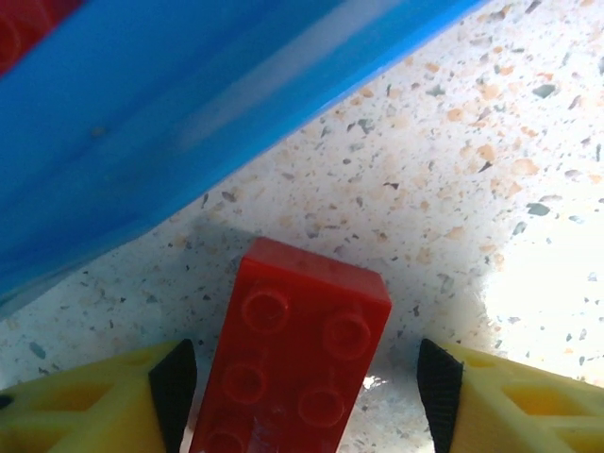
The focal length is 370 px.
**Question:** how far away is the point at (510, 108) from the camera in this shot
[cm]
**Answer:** approximately 8.1 cm

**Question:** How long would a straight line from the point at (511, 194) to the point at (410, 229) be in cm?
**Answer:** approximately 2.5 cm

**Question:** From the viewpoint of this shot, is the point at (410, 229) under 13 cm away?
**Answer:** yes

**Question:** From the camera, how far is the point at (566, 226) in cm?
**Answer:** approximately 8.5 cm

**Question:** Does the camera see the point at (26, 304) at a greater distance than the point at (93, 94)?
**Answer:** yes

